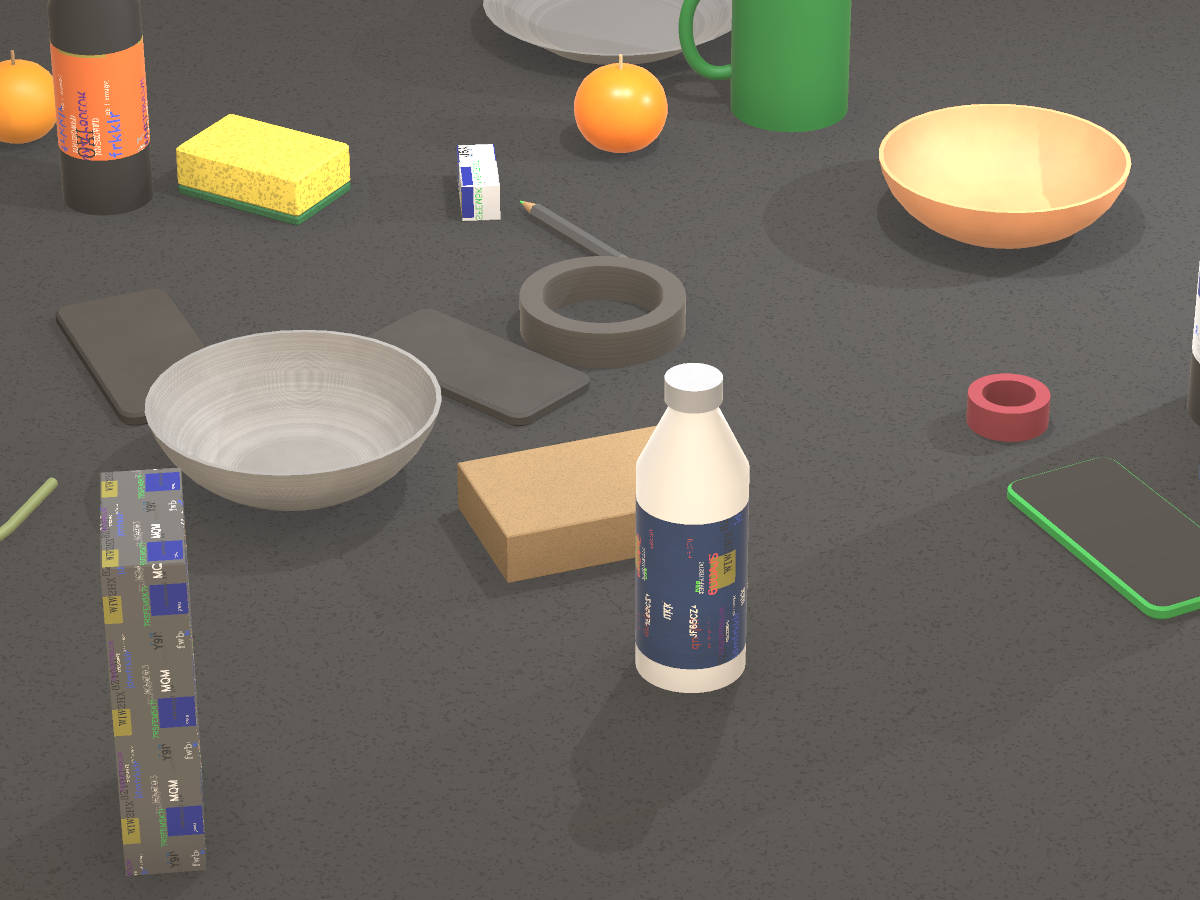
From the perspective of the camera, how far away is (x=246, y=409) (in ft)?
7.160

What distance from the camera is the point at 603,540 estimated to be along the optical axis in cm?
205.3

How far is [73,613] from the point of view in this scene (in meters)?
2.019

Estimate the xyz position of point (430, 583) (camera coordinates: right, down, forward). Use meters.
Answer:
(-0.094, 0.074, 2.045)

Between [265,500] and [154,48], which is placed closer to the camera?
[265,500]

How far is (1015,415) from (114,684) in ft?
2.110

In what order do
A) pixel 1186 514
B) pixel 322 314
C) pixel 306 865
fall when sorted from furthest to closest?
pixel 322 314, pixel 1186 514, pixel 306 865

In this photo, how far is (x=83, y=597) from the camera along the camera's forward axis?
6.671 feet

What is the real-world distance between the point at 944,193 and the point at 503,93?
1.126 ft

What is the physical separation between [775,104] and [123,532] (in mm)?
904

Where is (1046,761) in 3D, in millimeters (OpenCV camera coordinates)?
(229, 160, 1896)

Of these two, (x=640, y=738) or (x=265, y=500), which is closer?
(x=640, y=738)

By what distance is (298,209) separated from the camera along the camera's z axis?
241.9 cm

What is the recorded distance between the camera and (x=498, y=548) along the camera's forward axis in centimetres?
204.9

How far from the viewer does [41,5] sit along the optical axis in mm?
2739

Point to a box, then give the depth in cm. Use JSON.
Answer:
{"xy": [555, 504], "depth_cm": 205.8}

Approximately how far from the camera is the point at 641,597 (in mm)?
1940

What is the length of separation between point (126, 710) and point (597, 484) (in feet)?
1.311
